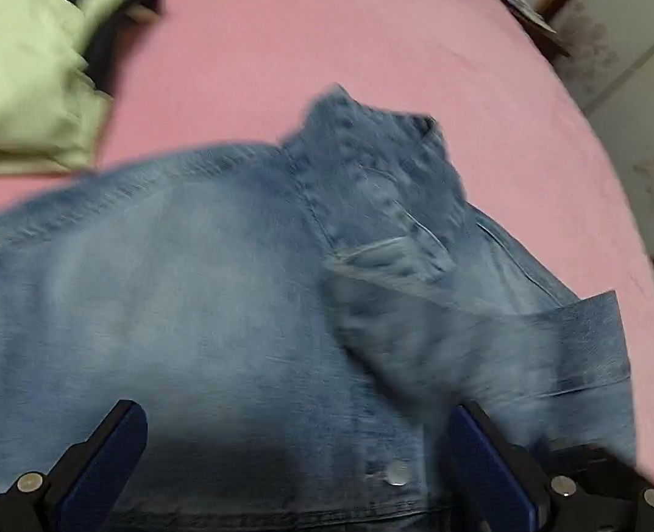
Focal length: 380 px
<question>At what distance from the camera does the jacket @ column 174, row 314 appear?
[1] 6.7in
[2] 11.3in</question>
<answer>1</answer>
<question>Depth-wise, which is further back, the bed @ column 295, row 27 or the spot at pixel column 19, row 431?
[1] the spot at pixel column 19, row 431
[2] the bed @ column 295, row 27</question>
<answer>2</answer>
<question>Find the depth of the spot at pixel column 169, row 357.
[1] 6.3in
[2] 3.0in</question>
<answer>1</answer>
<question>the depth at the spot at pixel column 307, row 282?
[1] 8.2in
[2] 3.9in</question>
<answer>1</answer>
